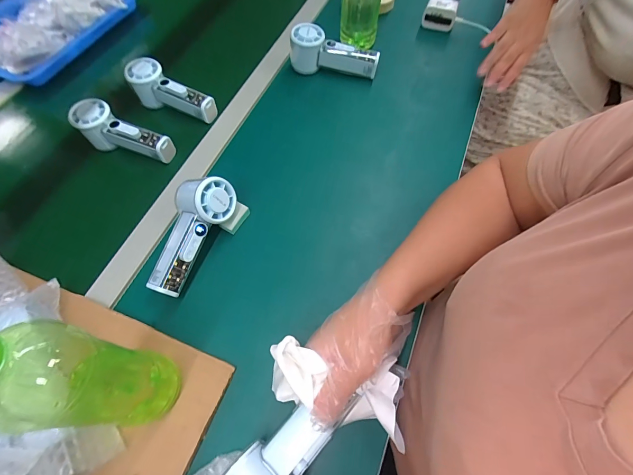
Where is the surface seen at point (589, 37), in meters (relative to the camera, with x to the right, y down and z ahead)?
(0.523, -0.384, 0.609)

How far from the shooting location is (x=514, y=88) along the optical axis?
0.73m

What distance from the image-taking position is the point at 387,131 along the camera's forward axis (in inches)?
34.20

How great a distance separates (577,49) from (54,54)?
1017 millimetres

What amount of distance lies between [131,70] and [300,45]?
275mm

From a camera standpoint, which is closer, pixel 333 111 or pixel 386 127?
pixel 333 111

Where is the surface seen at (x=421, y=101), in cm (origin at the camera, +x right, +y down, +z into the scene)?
(27.3, -35.7, 83.0)

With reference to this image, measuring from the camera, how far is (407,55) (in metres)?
0.74

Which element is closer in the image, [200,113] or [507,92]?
[200,113]

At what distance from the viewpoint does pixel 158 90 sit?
515 mm

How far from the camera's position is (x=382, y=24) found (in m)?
0.72

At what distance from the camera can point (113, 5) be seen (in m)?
0.64

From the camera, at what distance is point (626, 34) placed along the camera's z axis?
58.8cm

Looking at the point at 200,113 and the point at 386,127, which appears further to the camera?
the point at 386,127

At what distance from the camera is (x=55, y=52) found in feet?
1.96

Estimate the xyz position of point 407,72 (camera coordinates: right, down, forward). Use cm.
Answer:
(21.8, -39.8, 76.2)

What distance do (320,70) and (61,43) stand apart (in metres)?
0.50

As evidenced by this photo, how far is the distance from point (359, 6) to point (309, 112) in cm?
23.0

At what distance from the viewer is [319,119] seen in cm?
78.2

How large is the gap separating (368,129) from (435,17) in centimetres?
27.9

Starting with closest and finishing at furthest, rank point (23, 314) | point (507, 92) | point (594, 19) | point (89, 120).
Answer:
point (23, 314) < point (89, 120) < point (594, 19) < point (507, 92)

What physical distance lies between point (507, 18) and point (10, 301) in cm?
101.6

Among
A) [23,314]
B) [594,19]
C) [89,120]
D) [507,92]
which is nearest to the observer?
[23,314]
